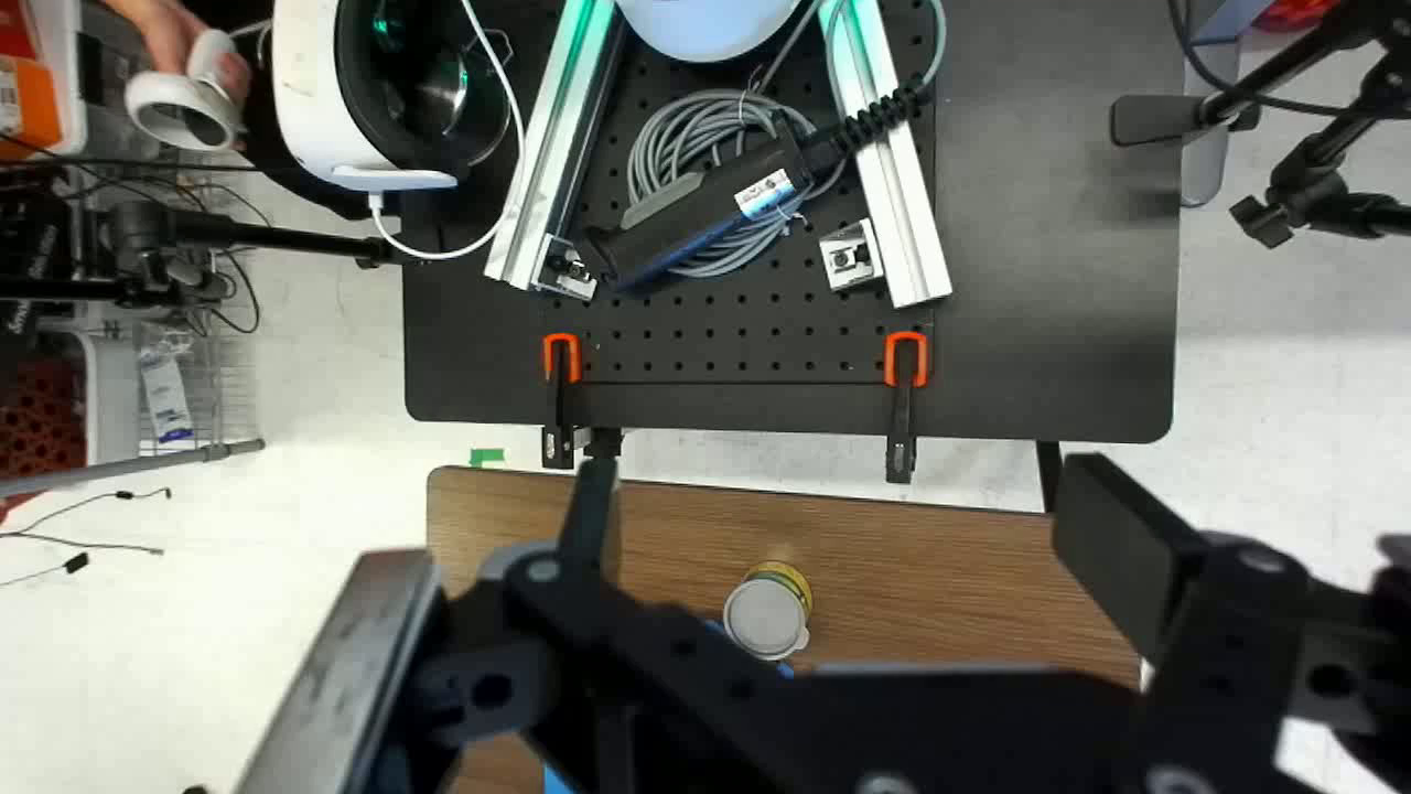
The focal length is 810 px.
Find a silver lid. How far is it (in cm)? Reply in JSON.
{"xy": [773, 614], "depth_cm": 61.6}
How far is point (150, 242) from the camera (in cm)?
51.9
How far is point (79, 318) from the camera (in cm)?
143.3
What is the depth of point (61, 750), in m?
1.953
